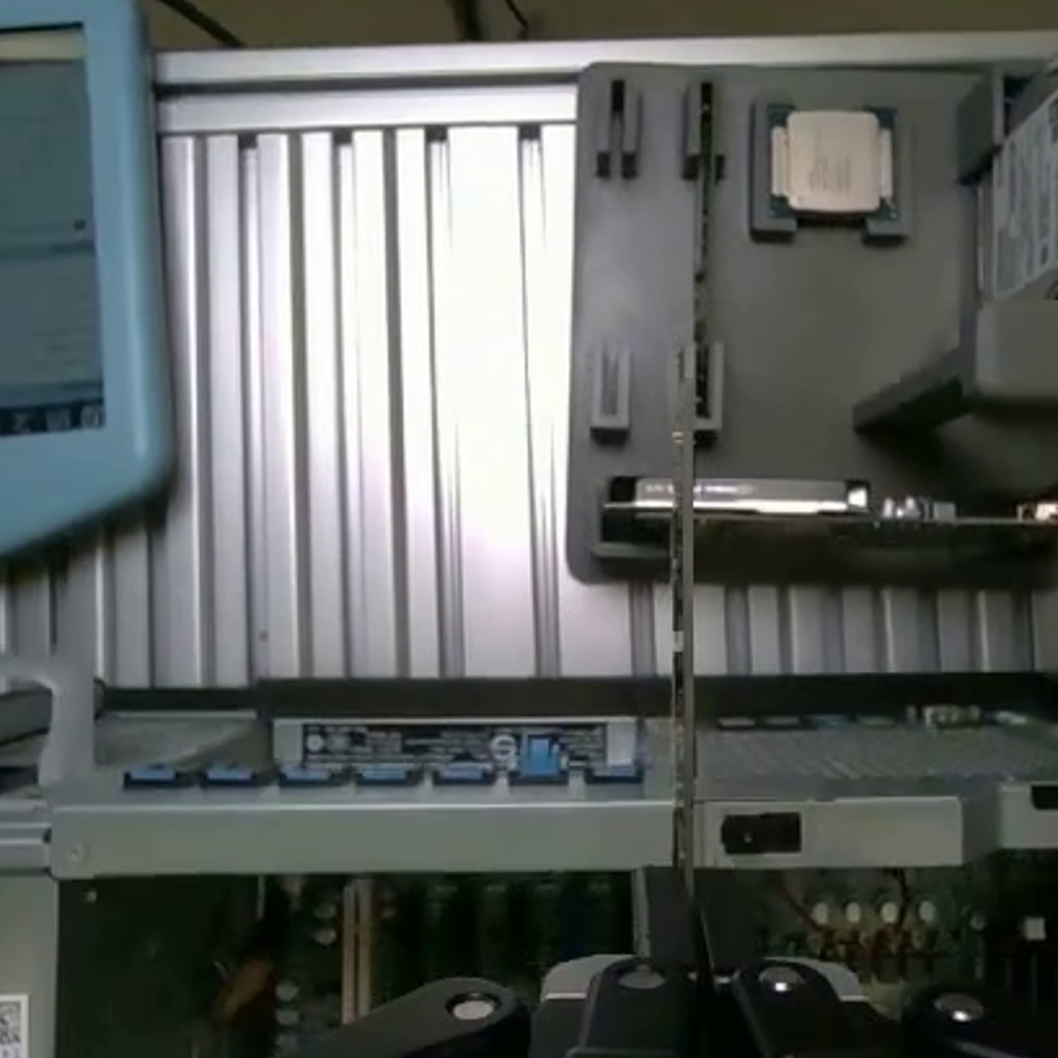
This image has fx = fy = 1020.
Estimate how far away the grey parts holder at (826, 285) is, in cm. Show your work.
Real span ≈ 21.5 cm
Edges: (814, 579), (822, 72)
Span in pixels = √((822 − 814)² + (579 − 72)²) = 507 px
Distance from the camera = focal length × real span / span in pixels = 1020 × 21.5 / 507 = 43.3 cm
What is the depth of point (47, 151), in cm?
39.5
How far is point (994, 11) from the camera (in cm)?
130.5
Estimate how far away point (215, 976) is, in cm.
35.0
